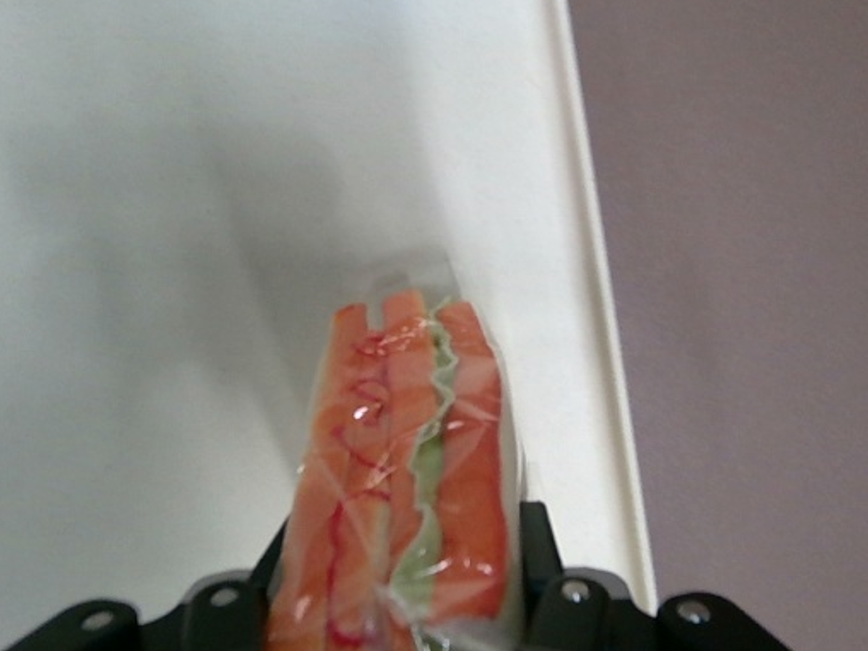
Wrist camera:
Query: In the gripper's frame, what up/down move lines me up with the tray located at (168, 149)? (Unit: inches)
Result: Move 3.7 inches up.
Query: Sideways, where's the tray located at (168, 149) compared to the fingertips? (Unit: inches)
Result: From here, 3.4 inches left.
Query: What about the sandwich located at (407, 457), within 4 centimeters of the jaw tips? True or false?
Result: True
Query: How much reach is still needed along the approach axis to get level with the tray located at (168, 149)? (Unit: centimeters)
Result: Around 6.7 centimeters forward.
